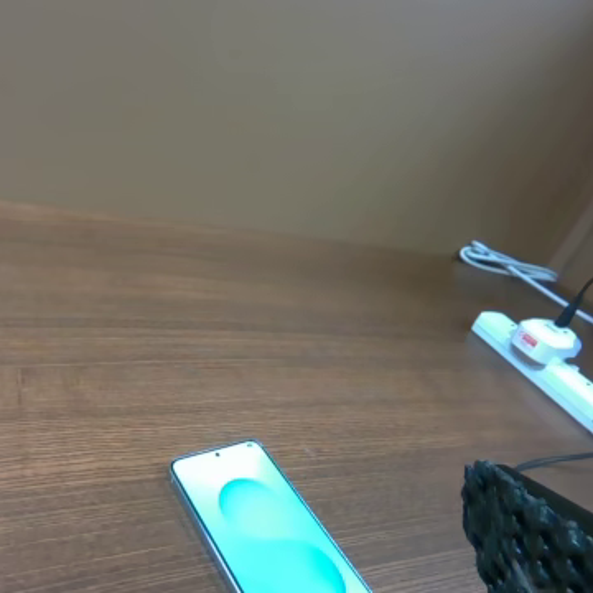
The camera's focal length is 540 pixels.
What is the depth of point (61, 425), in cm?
33.0
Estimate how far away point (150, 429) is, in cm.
35.2
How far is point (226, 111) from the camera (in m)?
0.614
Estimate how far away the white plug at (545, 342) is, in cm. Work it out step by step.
Actual size ≈ 5.0 cm
Edge pixels: (536, 363), (555, 322)
Size in pixels = √((555 − 536)² + (363 − 322)²) = 45 px
Depth = focal length × actual size / size in pixels = 540 × 5.0 / 45 = 60.0 cm
